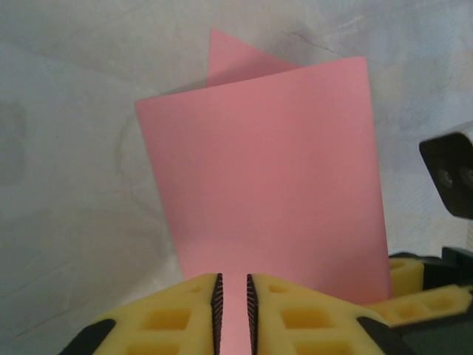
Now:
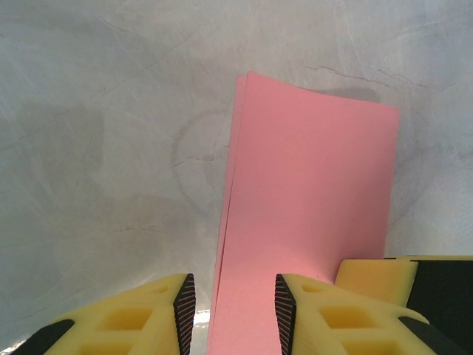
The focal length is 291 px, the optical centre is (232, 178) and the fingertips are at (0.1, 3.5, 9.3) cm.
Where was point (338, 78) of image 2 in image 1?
[307, 46]
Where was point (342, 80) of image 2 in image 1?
[310, 49]
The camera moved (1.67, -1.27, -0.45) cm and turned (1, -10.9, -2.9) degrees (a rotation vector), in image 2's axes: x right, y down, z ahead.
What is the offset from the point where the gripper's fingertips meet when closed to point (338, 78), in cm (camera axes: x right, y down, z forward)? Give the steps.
Same point in image 1: (307, 46)
Lens distortion: small
Without the rotation = (307, 46) rotated by (-1, 10.9, 2.9) degrees = (376, 48)
Parallax in x = 376 - 338 = 38 px
Pixels from centre = 376 - 232 = 144 px
Depth = (focal length · move right - pixels from centre · move ahead) / parallax = (291 · 1.67 - 144 · (-0.45)) / 38 = (485.97 - (-64.8)) / 38 = 550.77 / 38 = 14.5 cm
Right of the camera = (x - centre x) · depth / focal length = (338 - 232) · 14.5 / 291 = 5.3 cm
Down from the camera = (y - centre y) · depth / focal length = (78 - 178) · 14.5 / 291 = -5.0 cm
From the fingertips = (right, down, depth) - fingertips = (5.3, -5.0, 14.5) - (0.1, 3.5, 9.3) = (5.2, -8.5, 5.2) cm
If I closed now, would that point be between the fingertips? no
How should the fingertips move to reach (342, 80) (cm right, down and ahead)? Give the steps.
Same point in image 1: (310, 49)
Lens distortion: small
Without the rotation = (310, 49) rotated by (-1, 10.9, 2.9) degrees = (379, 51)
Parallax in x = 379 - 342 = 37 px
Pixels from centre = 379 - 232 = 147 px
Depth = (focal length · move right - pixels from centre · move ahead) / parallax = (291 · 1.67 - 147 · (-0.45)) / 37 = (485.97 - (-66.15)) / 37 = 552.12 / 37 = 14.9 cm
Right of the camera = (x - centre x) · depth / focal length = (342 - 232) · 14.9 / 291 = 5.6 cm
Down from the camera = (y - centre y) · depth / focal length = (80 - 178) · 14.9 / 291 = -5.0 cm
From the fingertips = (right, down, depth) - fingertips = (5.6, -5.0, 14.9) - (0.1, 3.5, 9.3) = (5.5, -8.5, 5.6) cm
If I closed now, would that point be between the fingertips? no
